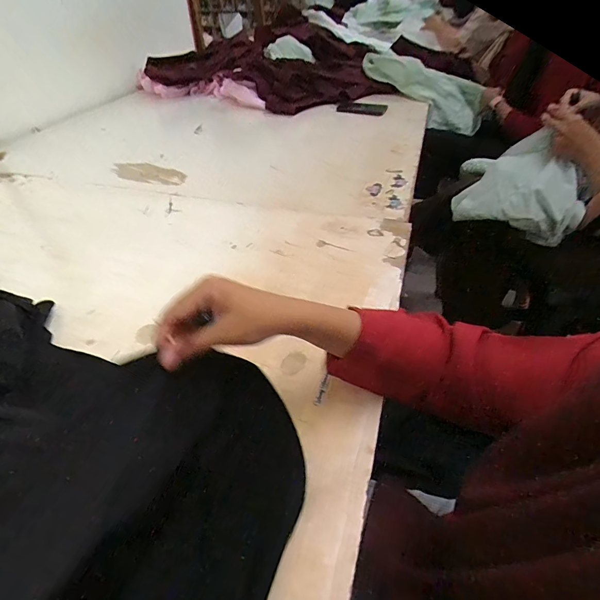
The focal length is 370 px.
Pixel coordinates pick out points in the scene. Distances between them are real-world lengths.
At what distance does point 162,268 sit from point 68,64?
1.12m

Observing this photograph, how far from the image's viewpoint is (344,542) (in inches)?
12.95

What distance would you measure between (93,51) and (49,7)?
0.491 feet

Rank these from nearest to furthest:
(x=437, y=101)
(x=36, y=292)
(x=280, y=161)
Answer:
(x=36, y=292), (x=280, y=161), (x=437, y=101)

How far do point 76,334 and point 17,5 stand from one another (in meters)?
1.28

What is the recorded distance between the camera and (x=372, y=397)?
425mm

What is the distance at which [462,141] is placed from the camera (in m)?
1.20

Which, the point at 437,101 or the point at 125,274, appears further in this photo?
the point at 437,101

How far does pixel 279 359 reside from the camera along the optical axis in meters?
0.48

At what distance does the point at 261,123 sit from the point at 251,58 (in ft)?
1.13

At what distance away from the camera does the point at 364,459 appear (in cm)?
38.4

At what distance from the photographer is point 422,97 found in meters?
1.20

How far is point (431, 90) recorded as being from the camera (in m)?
1.16

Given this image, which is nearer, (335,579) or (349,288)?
(335,579)

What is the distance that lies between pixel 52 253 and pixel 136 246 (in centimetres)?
15.0

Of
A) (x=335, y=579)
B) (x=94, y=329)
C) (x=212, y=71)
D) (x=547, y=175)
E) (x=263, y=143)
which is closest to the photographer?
(x=335, y=579)

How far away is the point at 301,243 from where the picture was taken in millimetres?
677

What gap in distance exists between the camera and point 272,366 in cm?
47.0

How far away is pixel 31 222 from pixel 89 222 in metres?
0.13

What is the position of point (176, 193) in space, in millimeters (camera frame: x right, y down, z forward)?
(-278, -239, 834)

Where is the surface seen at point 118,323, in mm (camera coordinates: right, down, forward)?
(-269, 36, 550)

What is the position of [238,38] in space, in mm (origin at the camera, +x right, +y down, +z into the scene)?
(-230, -973, 1382)

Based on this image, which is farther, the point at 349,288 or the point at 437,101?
the point at 437,101
